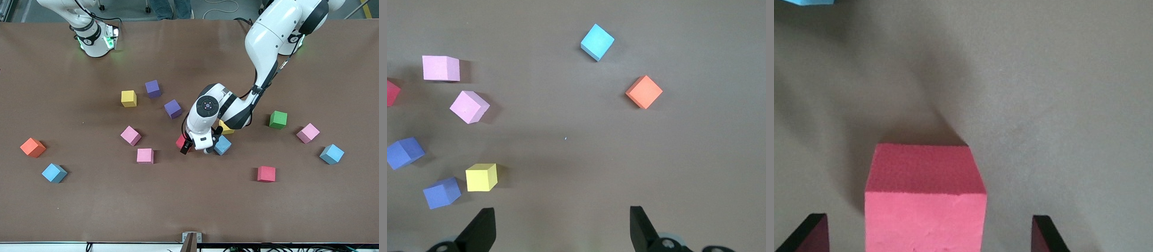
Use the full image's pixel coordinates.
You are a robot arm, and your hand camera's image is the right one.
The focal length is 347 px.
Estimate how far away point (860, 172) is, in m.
0.220
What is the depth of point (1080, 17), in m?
0.206
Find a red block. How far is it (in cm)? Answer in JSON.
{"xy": [924, 229], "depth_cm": 15.6}
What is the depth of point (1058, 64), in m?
0.213
